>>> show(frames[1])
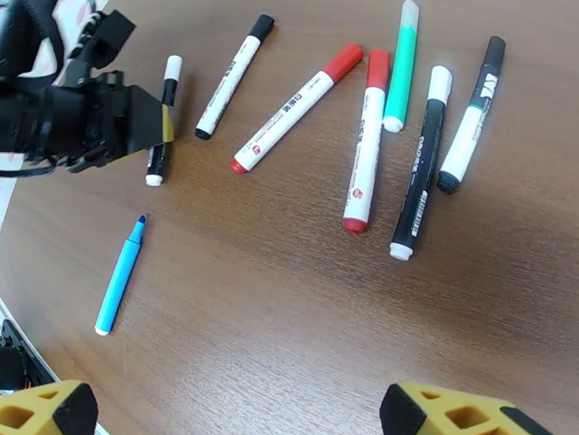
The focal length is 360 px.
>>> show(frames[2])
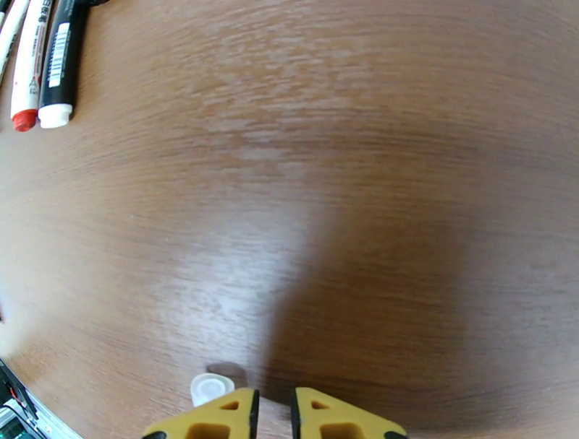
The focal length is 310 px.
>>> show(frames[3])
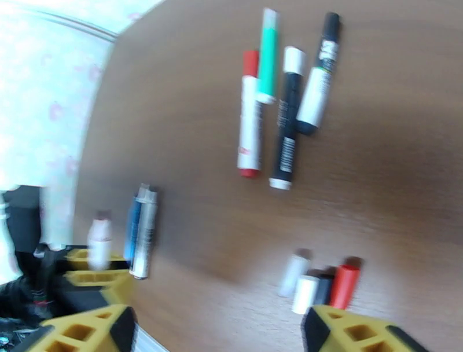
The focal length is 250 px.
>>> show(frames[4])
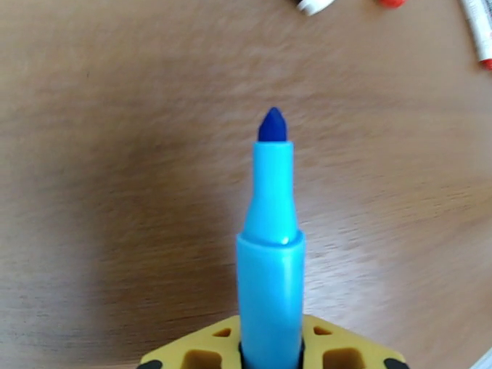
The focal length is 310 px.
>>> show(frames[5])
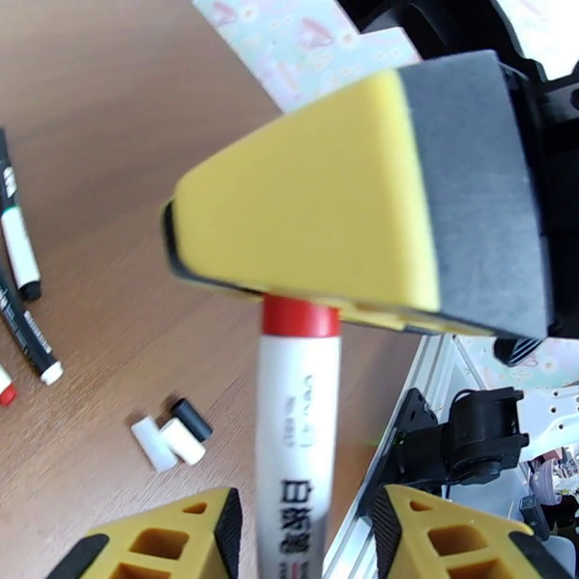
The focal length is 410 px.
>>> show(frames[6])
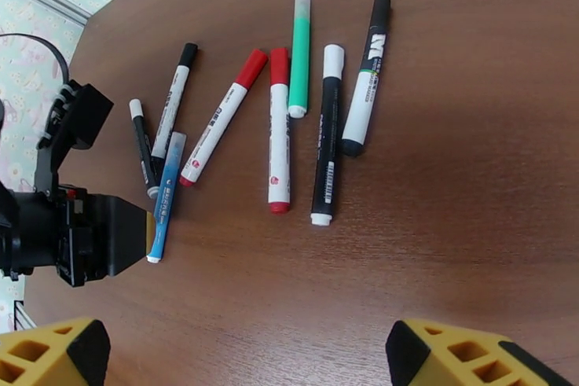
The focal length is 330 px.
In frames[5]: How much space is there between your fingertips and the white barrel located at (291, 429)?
3.4 centimetres.
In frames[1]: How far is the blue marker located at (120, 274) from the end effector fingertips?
25.2 centimetres.
